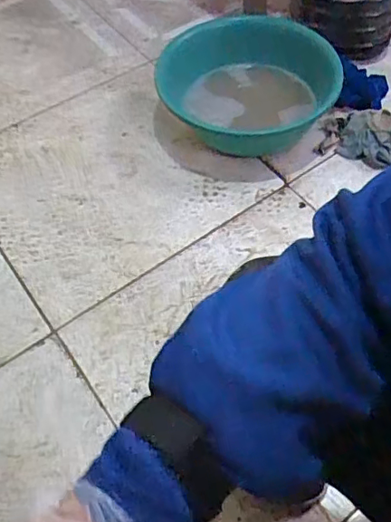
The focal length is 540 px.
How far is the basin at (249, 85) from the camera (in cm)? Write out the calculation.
Edge pixels: (153, 81), (343, 81)
Actual size ~ 39.5 cm
Apparent size = 343 - 153 = 190 px
Distance from the camera = focal length * actual size / apparent size = 540 * 39.5 / 190 = 112.3 cm
